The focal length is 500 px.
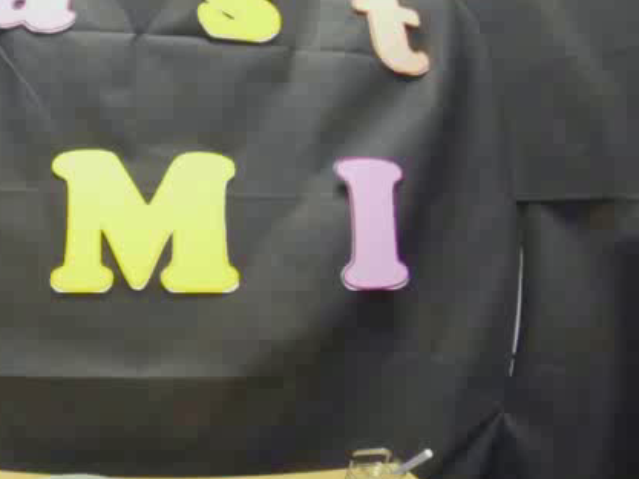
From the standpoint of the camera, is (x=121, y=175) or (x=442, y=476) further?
(x=442, y=476)

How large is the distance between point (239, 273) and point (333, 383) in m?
0.32

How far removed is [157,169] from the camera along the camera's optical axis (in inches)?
35.38

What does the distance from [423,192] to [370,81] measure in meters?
0.30

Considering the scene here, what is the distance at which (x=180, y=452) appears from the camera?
0.83 m

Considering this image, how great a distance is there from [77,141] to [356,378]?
76.5cm

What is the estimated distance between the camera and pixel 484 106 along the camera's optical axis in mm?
1252

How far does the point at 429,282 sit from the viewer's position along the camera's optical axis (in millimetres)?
1107

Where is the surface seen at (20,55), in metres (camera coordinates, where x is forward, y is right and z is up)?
(0.815, -0.536, 0.450)

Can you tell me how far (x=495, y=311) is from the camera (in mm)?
1163

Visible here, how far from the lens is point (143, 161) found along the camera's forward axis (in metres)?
0.89

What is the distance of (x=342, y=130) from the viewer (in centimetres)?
107.9

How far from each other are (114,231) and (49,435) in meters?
0.45

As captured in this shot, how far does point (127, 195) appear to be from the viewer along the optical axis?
864mm

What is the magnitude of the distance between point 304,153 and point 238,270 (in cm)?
31.2

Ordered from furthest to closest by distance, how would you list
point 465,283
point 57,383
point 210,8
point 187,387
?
point 465,283 > point 210,8 > point 187,387 > point 57,383

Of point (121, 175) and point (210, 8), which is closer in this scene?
point (121, 175)

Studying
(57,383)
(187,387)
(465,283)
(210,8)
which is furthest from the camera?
(465,283)

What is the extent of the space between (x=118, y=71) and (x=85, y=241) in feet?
1.33

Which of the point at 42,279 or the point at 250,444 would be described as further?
the point at 250,444

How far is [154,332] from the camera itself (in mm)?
840

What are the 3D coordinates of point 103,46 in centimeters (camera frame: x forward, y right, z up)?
(89.1, -38.7, 46.6)

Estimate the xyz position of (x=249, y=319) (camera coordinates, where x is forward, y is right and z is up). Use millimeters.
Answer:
(918, -129, -168)
